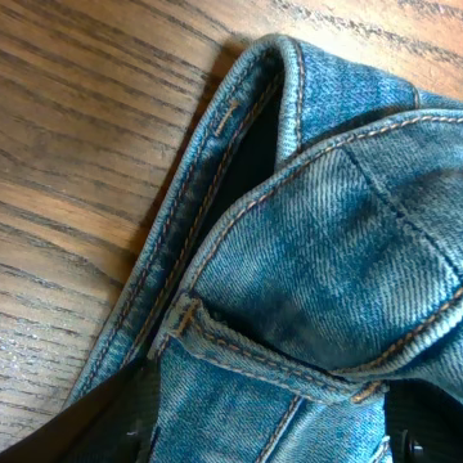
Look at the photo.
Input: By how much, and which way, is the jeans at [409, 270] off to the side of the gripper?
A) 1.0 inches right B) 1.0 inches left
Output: A
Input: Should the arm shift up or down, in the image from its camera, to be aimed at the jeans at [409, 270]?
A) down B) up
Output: B
